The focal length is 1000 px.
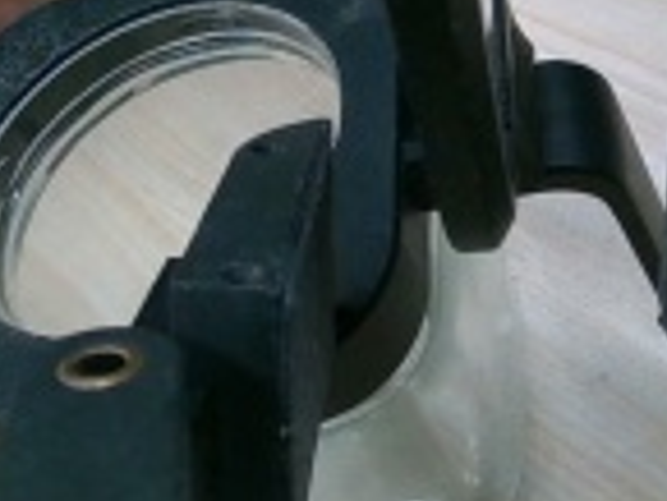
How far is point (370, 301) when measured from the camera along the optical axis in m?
0.094

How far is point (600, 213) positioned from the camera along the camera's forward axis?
0.203m

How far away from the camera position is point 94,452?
6.4 centimetres

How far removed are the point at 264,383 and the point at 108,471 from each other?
15 mm

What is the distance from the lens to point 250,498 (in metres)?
0.078

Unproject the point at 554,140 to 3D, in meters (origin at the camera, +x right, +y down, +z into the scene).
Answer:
(0.024, -0.012, 0.105)

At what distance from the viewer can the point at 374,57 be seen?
11.8 centimetres

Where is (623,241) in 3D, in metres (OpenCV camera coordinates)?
(0.059, -0.002, 0.199)

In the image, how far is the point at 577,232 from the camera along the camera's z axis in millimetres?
203

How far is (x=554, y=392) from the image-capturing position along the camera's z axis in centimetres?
18.8

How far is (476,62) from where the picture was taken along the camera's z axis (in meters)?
0.057

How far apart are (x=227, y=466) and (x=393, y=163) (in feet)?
0.122

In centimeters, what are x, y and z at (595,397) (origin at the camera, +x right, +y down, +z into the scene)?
(4.9, 2.7, 18.5)

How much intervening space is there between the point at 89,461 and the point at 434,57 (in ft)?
0.104

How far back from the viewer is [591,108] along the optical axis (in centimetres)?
11.0
